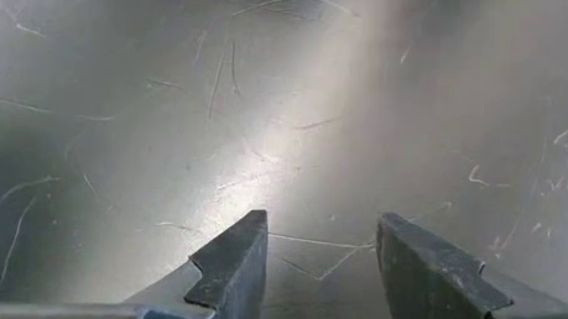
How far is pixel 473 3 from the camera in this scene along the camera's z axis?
20.1 cm

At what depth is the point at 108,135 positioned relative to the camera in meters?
0.181

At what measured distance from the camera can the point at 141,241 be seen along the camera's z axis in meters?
0.167

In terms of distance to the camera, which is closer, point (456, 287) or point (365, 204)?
point (456, 287)

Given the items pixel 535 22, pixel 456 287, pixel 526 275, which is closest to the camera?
pixel 456 287

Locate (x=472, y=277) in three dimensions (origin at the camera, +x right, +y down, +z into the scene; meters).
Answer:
(0.032, 0.020, 0.068)

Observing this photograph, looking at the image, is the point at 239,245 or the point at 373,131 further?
the point at 373,131

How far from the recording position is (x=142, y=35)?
197 mm

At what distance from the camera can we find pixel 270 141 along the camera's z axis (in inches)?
7.08

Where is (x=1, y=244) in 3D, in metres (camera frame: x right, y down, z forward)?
(-0.119, 0.036, 0.167)

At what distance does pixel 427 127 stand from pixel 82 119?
15.8 centimetres

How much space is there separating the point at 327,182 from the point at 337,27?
0.079 metres

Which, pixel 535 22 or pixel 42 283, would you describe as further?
pixel 535 22

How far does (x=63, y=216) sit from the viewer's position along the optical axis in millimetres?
170

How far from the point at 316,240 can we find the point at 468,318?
0.106 m

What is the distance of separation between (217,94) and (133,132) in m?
0.042

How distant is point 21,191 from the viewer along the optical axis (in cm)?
17.4

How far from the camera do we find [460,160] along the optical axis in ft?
0.579

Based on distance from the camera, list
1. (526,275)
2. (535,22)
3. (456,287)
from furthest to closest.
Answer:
(535,22), (526,275), (456,287)

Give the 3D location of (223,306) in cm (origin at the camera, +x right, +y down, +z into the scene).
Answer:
(-0.9, 2.3, 6.2)

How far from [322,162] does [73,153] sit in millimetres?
111

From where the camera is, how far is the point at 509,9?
0.654 feet

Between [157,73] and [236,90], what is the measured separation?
39mm
